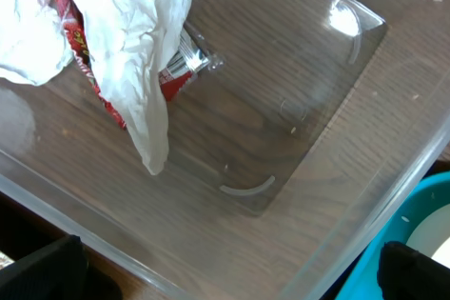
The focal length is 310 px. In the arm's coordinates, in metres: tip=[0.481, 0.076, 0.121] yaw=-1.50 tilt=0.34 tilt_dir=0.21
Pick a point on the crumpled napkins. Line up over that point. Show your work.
Crumpled napkins: at (138, 29)
Spot straight below the gripper: (241, 170)
Gap right in the image: about -0.056 m
Gap up in the image: about 0.086 m
Image right, in the arm's axes = (cos(yaw), sin(yaw)) = (cos(-1.50), sin(-1.50)) = (0.071, -0.997)
Image up, in the arm's axes = (-sin(yaw), cos(yaw)) = (0.997, 0.071)
Move = gap right * image right + gap up * image up = -0.056 * (0.071, -0.997) + 0.086 * (0.997, 0.071) = (0.082, 0.062) m
Target = tip + move = (0.481, 0.076) + (0.082, 0.062) = (0.563, 0.138) m
Length of the move = sqrt(0.082^2 + 0.062^2) = 0.103 m
Already lined up (within 0.02 m)? 0.103 >= 0.02, so no
